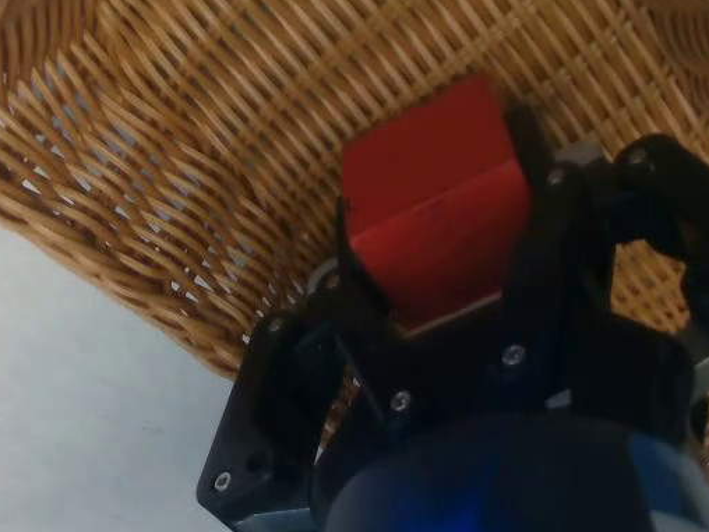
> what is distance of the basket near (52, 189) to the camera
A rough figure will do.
23 cm.
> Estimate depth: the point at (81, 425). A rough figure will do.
37 cm.
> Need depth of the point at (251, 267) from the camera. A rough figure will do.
27 cm.
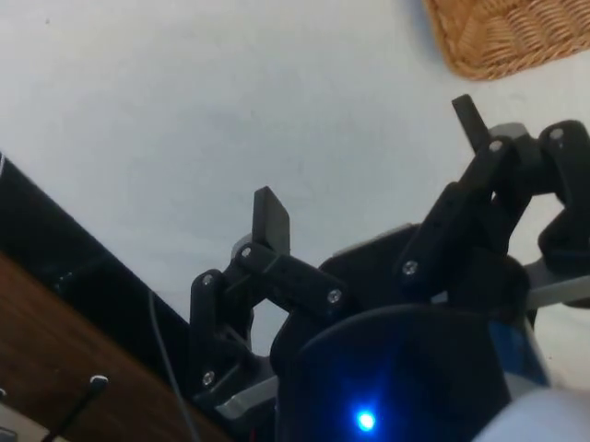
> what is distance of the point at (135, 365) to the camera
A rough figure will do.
105 cm.
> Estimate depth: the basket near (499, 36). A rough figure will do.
46 cm.
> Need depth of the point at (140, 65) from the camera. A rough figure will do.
55 cm.
